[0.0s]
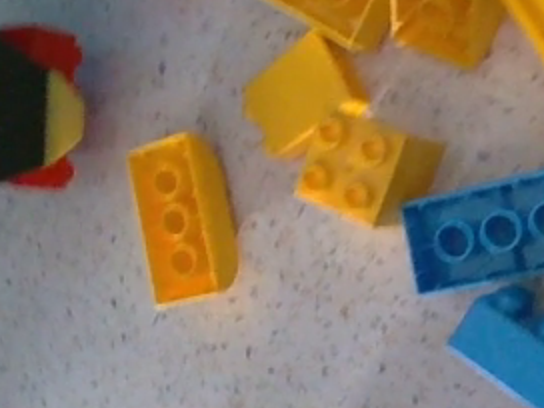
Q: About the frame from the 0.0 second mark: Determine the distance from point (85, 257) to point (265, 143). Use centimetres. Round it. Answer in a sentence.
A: As the crow flies, point (85, 257) to point (265, 143) is 12 cm.
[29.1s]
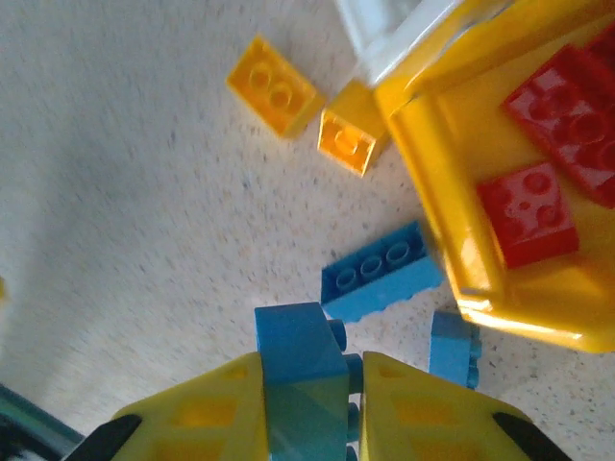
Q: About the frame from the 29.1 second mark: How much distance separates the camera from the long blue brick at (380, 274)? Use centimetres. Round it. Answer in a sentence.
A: As far as I can tell, the long blue brick at (380, 274) is 20 cm from the camera.
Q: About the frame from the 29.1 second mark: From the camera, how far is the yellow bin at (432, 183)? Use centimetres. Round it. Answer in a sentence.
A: The estimated depth of the yellow bin at (432, 183) from the camera is 17 cm.
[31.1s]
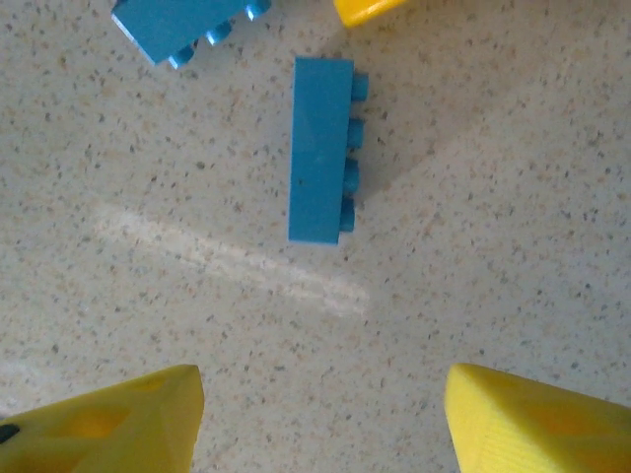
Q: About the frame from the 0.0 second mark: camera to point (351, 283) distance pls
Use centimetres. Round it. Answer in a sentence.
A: The estimated depth of point (351, 283) from the camera is 30 cm.
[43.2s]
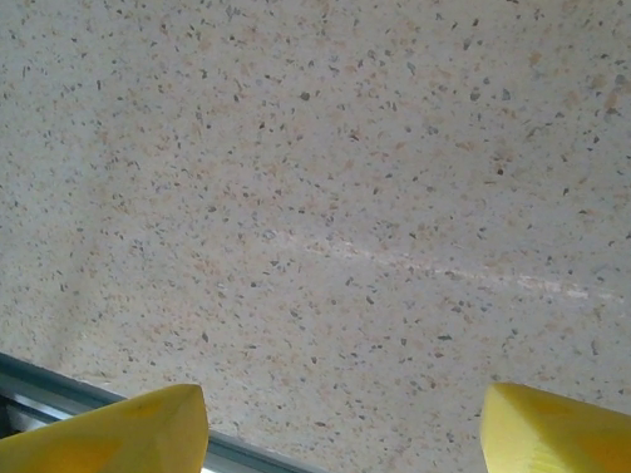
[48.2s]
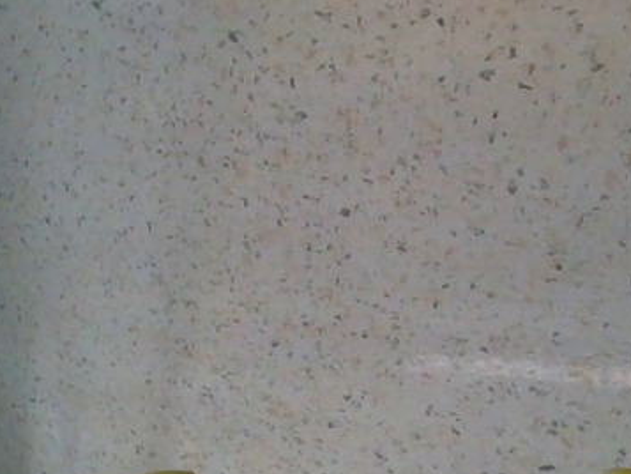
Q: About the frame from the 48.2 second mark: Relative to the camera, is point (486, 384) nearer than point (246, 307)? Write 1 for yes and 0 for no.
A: 1
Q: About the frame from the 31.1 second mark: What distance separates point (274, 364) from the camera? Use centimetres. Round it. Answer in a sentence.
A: The distance from the camera to point (274, 364) is 20 cm.
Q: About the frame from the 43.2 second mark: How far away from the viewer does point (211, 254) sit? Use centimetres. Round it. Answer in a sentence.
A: The camera's distance to point (211, 254) comes out to 24 cm.
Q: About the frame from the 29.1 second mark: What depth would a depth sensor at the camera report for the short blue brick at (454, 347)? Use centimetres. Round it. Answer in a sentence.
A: The distance between the lens and the short blue brick at (454, 347) is 19 cm.
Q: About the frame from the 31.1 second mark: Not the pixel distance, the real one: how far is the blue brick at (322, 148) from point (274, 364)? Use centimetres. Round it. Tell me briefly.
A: Straight-line distance, the blue brick at (322, 148) to point (274, 364): 12 cm.
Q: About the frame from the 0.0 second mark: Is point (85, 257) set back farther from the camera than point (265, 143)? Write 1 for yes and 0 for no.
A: 1
